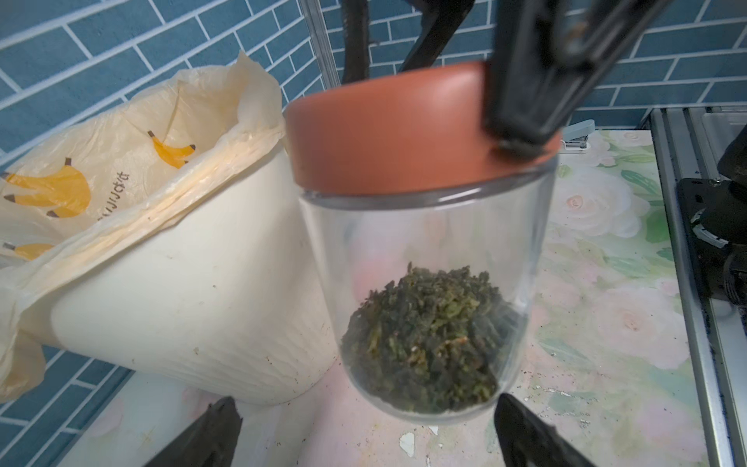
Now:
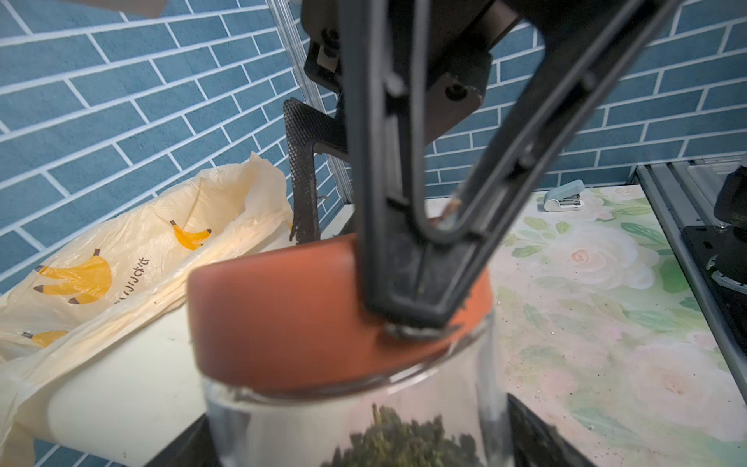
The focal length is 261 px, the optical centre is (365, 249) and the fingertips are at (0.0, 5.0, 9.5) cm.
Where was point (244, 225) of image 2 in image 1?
[238, 140]
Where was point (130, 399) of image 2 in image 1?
[132, 313]
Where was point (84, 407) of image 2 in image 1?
[88, 317]
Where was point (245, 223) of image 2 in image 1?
[240, 138]
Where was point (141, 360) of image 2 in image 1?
[139, 277]
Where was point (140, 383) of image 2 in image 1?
[141, 298]
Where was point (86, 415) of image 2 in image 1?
[90, 324]
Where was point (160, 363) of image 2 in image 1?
[160, 280]
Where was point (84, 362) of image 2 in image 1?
[81, 275]
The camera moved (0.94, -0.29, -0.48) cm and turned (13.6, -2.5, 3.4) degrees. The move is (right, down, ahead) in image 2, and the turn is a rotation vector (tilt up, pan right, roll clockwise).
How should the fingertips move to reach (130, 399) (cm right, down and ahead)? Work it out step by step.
Match in image 1: (132, 313)
Lens distortion: small
With the camera's turn undone = (132, 313) rotated by (-13.6, 2.5, -3.4) degrees = (137, 395)
Parallax in x = 137 - 130 = 7 px, too small to triangulate
Estimated depth ≈ 14.5 cm
Right of the camera ≈ -13.1 cm
Down from the camera ≈ 7.8 cm
Offset = (right, down, depth) - fingertips = (-13.1, 7.8, 14.5) - (0.0, 5.0, 9.5) = (-13.1, 2.8, 5.0) cm
Between the fingers? no
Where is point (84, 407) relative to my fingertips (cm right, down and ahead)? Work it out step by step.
Match in image 1: (88, 317)
Lens distortion: small
With the camera's turn undone = (88, 317) rotated by (-13.6, 2.5, -3.4) degrees = (91, 402)
Parallax in x = 91 - 84 = 7 px, too small to triangulate
Estimated depth ≈ 13.5 cm
Right of the camera ≈ -14.6 cm
Down from the camera ≈ 7.6 cm
Offset = (right, down, depth) - fingertips = (-14.6, 7.6, 13.5) - (0.0, 5.0, 9.5) = (-14.6, 2.6, 4.0) cm
Between the fingers? no
